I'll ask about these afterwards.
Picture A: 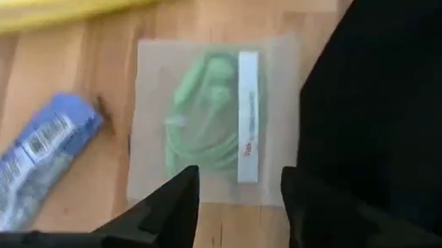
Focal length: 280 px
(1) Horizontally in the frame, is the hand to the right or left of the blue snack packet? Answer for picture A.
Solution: right
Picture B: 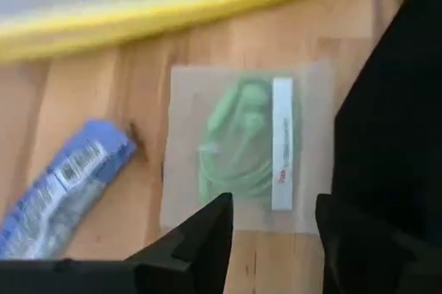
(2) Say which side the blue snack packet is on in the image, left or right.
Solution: left
